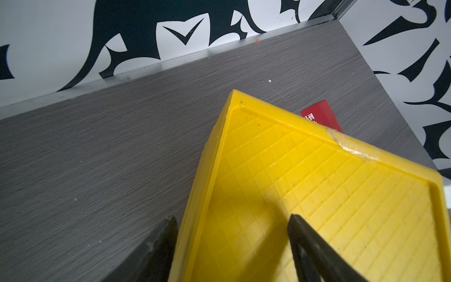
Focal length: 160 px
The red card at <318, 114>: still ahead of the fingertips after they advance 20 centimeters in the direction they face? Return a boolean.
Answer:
True
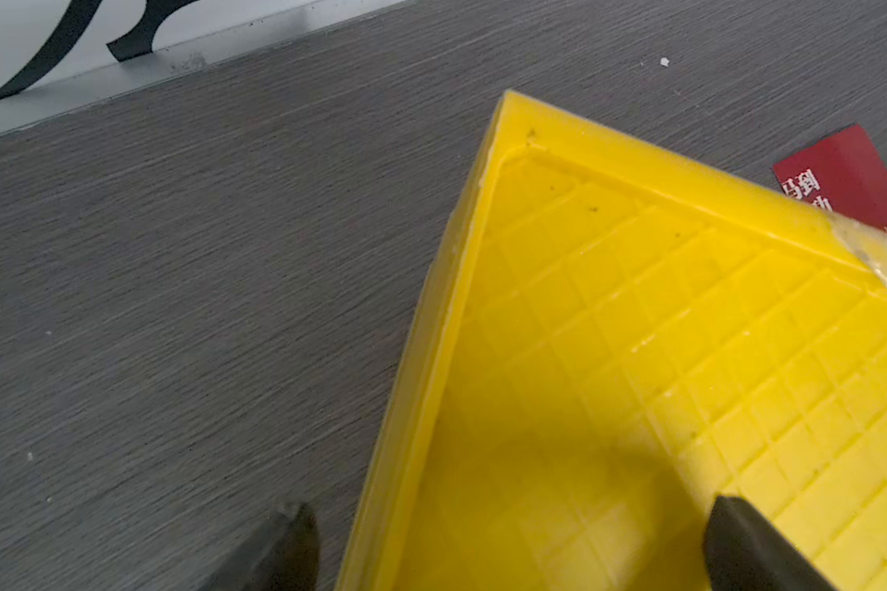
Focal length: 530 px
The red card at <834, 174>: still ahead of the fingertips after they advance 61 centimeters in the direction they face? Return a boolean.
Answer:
False
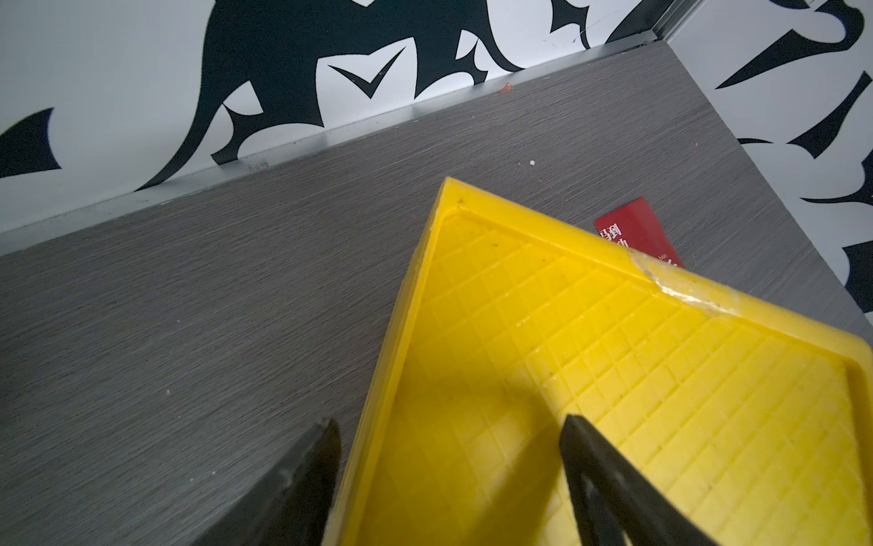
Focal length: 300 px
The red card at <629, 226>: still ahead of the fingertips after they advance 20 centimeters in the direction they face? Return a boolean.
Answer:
True
